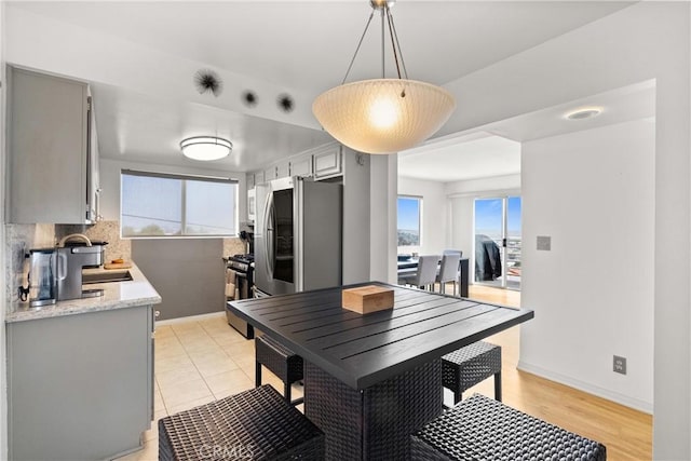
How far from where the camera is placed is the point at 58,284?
1.89 m

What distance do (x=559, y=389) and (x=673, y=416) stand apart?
1.35 m

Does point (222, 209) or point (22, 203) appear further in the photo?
point (222, 209)

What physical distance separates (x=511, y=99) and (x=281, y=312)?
1939mm

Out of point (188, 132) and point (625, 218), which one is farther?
point (188, 132)

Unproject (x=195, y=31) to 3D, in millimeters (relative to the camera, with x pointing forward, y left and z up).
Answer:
(1878, 843, 1120)

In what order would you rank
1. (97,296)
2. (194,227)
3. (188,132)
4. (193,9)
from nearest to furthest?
(193,9) → (97,296) → (188,132) → (194,227)

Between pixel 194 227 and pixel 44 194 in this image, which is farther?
pixel 194 227

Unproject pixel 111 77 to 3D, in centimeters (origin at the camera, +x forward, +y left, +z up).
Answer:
(194, 136, 89)

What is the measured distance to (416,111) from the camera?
1.39 metres

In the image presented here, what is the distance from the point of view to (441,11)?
1.70 m

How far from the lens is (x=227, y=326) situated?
4.34 metres

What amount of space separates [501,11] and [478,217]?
20.1ft

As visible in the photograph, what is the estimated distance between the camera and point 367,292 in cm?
168

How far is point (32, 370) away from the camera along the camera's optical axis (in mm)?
1691

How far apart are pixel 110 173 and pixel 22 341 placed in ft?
9.98

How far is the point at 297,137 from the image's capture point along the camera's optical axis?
3.08 metres

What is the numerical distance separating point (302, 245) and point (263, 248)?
658 millimetres

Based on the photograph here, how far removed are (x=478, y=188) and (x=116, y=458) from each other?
706cm

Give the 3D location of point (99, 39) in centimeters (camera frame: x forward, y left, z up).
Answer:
(190, 140, 109)

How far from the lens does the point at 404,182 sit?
7117 millimetres

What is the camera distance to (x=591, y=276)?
8.78ft

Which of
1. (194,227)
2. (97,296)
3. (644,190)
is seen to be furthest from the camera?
(194,227)
